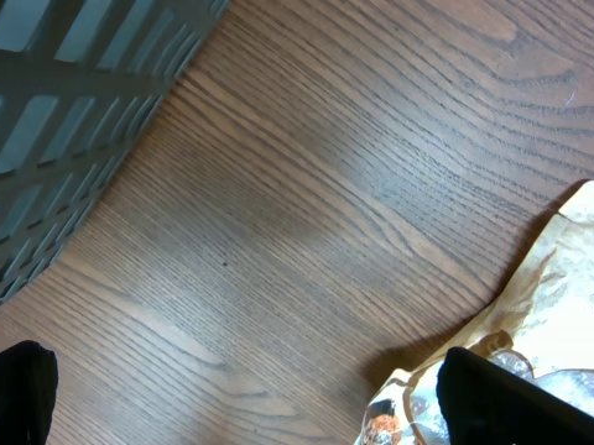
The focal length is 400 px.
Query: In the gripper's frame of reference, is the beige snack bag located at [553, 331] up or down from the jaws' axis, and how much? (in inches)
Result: 3.4 in down
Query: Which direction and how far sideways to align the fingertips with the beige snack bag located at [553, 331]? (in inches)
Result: 7.2 in right
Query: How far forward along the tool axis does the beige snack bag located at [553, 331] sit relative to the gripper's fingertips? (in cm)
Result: around 11.0 cm
